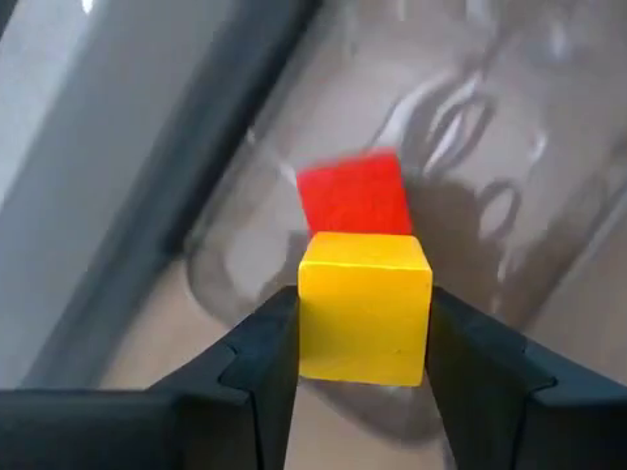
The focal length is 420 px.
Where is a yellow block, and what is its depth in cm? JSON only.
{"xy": [365, 278], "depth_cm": 9.1}
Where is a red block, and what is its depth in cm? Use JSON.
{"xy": [353, 200], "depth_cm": 11.6}
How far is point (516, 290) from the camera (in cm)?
14.4
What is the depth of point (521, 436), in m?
0.061
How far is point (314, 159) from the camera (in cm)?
15.5
